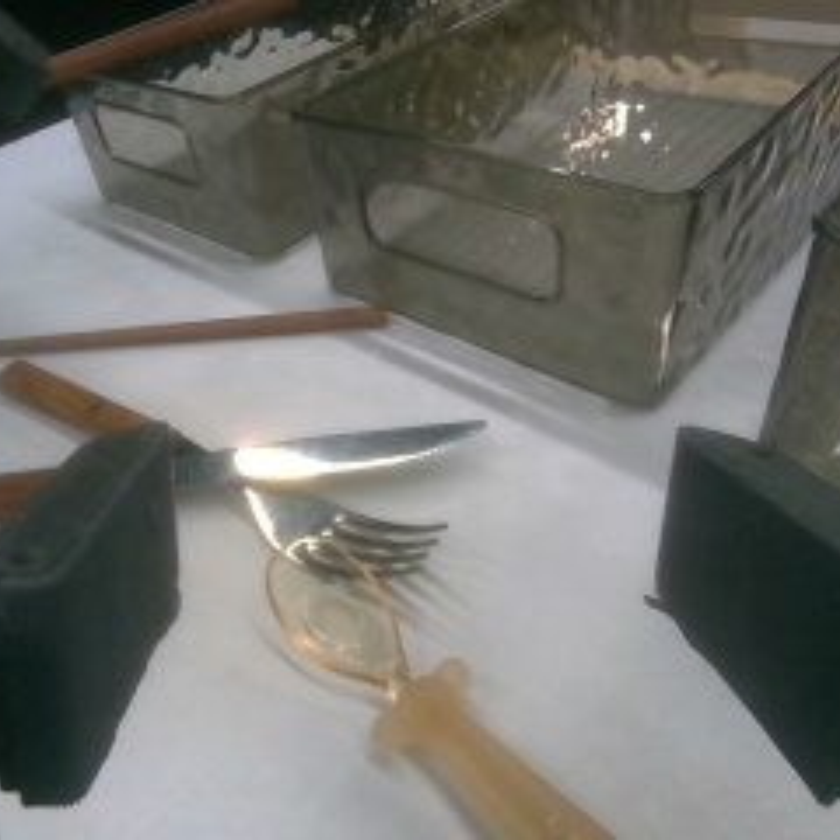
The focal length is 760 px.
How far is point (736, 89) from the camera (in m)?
0.41
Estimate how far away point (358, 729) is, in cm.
18.3
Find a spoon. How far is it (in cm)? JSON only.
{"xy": [330, 607], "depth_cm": 20.9}
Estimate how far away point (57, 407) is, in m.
0.28
